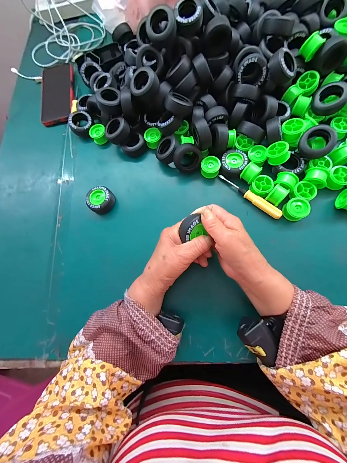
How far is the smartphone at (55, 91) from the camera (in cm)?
44.6
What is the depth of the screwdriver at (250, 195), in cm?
32.4
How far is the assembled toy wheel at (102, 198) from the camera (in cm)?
35.4
